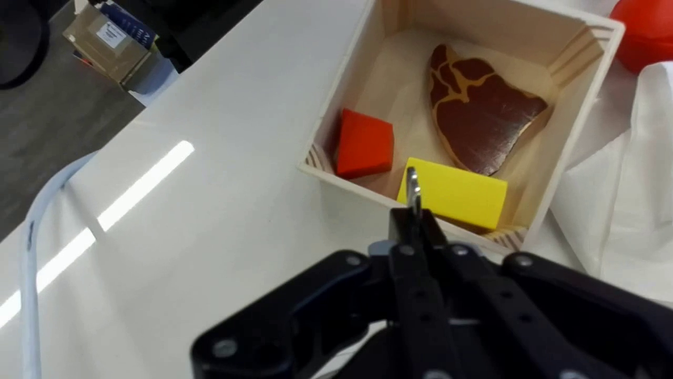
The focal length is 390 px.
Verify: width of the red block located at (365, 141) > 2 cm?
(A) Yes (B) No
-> A
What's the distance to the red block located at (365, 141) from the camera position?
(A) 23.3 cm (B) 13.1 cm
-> A
